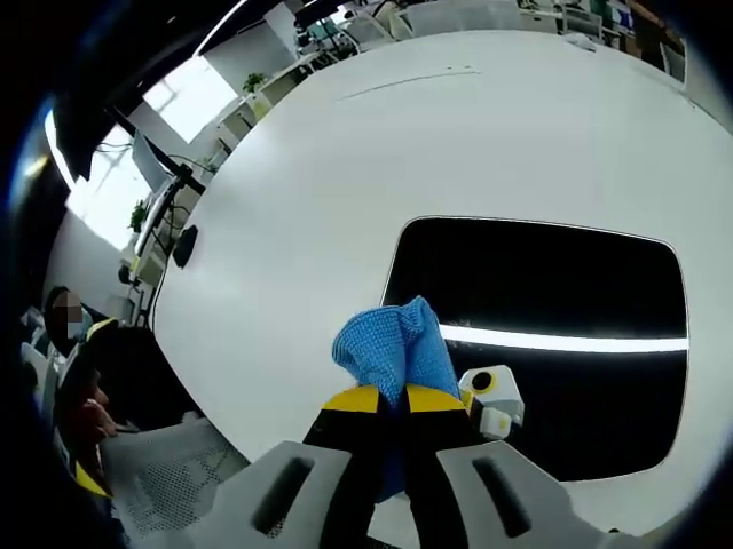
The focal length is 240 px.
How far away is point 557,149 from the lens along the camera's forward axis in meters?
0.159

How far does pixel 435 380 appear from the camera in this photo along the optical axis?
0.329 feet

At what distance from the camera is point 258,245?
0.260 meters

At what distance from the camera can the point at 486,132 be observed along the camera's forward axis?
0.200 m

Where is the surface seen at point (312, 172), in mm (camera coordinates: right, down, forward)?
(-89, -138, 284)

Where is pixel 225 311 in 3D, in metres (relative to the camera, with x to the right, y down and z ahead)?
(-0.182, 0.040, 0.238)

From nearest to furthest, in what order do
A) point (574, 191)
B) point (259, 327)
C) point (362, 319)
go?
point (362, 319)
point (574, 191)
point (259, 327)

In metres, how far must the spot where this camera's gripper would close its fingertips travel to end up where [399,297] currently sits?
0.051

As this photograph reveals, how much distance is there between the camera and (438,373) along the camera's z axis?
101mm

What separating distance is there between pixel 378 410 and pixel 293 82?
13.972 ft

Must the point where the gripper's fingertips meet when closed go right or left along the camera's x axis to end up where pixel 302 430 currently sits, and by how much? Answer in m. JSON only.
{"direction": "left", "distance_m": 0.068}

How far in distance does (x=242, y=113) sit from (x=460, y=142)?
4.862 metres

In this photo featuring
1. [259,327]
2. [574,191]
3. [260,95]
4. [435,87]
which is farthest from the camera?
[260,95]

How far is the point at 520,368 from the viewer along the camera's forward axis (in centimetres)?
10.8

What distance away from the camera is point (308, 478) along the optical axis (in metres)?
0.045

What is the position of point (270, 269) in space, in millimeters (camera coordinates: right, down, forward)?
(-113, -8, 230)

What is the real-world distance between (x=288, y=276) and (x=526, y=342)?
0.200m

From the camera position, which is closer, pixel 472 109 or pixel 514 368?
pixel 514 368

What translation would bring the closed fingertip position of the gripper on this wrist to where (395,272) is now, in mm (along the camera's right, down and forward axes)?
(-1, -59, 38)

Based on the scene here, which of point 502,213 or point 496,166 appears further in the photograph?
point 496,166

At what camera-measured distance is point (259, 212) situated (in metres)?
0.297

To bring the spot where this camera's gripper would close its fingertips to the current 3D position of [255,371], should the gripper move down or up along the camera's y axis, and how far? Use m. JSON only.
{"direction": "down", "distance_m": 0.029}

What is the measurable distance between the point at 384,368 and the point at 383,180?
0.183 m

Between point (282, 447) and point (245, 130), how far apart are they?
5015 mm

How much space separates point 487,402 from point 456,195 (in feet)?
0.497

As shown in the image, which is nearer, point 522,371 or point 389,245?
point 522,371

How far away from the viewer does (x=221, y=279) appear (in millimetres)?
270
